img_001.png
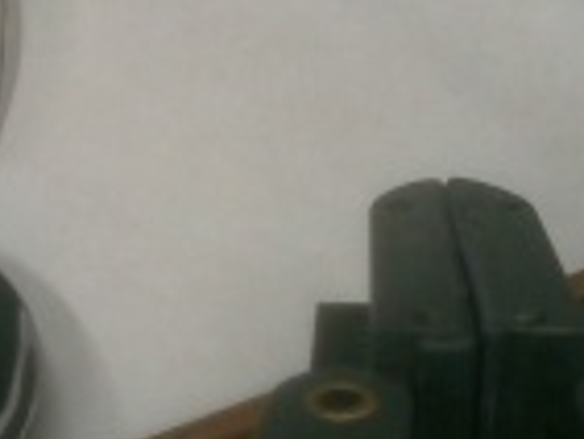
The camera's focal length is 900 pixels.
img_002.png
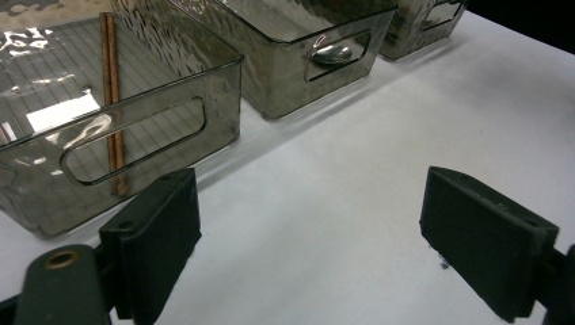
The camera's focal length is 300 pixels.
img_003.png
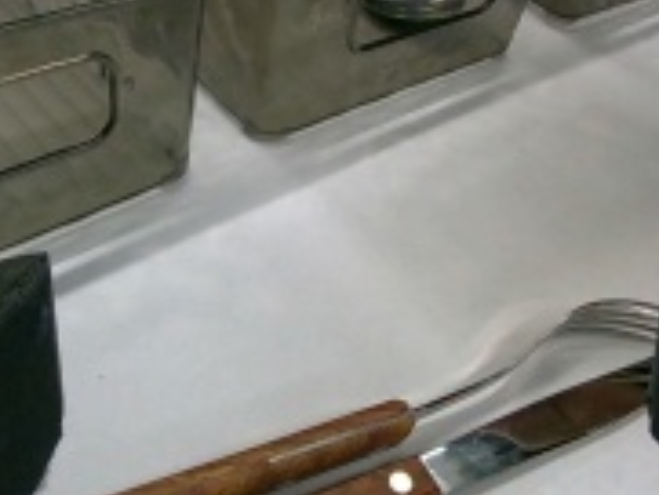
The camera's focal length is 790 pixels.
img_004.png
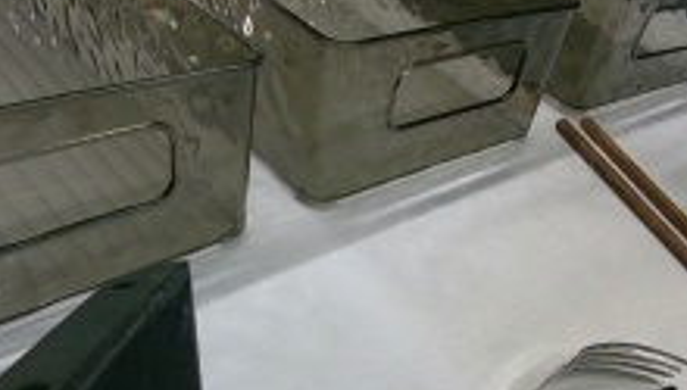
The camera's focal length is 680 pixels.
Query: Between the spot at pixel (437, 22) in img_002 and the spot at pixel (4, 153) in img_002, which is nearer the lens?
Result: Looking at the spot at pixel (4, 153) in img_002 and the spot at pixel (437, 22) in img_002, the camera sits closer to the spot at pixel (4, 153) in img_002.
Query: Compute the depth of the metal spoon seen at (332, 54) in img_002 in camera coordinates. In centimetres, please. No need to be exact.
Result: The depth of the metal spoon seen at (332, 54) in img_002 is 32 centimetres.
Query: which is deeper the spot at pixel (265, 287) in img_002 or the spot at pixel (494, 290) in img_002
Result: Looking at the spot at pixel (265, 287) in img_002 and the spot at pixel (494, 290) in img_002, the one further back is the spot at pixel (265, 287) in img_002.
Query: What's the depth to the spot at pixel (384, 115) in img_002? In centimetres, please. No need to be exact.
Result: The distance from the camera to the spot at pixel (384, 115) in img_002 is 29 centimetres.
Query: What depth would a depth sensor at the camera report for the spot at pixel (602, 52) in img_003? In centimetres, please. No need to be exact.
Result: The photo places the spot at pixel (602, 52) in img_003 at a depth of 39 centimetres.
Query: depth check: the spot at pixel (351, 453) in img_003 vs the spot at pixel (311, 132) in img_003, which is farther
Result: Measured from the camera, the farther of the spot at pixel (351, 453) in img_003 and the spot at pixel (311, 132) in img_003 is the spot at pixel (311, 132) in img_003.
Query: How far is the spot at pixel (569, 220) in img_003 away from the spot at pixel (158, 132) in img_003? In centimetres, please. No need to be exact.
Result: The estimated distance from the spot at pixel (158, 132) in img_003 to the spot at pixel (569, 220) in img_003 is 15 centimetres.
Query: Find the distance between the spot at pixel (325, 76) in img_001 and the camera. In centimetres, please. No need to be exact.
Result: From where the picture was taken, the spot at pixel (325, 76) in img_001 is about 16 centimetres away.
